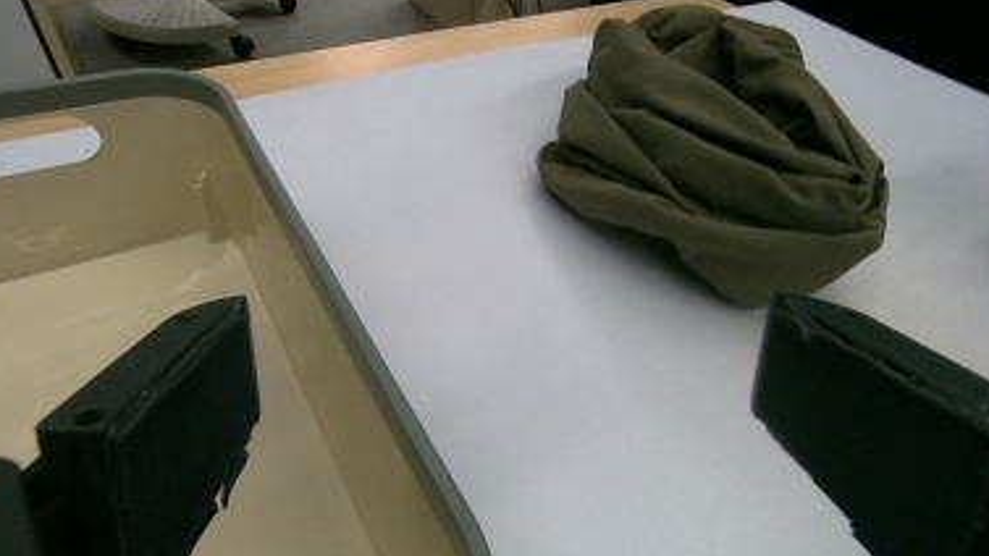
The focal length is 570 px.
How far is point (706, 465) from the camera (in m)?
0.24
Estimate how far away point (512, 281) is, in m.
0.30
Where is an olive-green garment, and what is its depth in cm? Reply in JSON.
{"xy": [712, 156], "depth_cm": 26.3}
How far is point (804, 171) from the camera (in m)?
0.25
